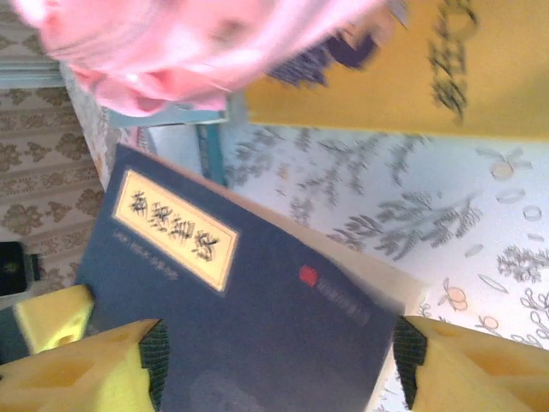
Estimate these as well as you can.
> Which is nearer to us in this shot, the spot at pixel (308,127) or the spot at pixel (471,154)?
The spot at pixel (471,154)
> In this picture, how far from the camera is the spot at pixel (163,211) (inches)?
7.0 in
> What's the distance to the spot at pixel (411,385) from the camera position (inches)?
3.3 in
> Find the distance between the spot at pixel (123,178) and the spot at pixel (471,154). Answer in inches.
7.4 in
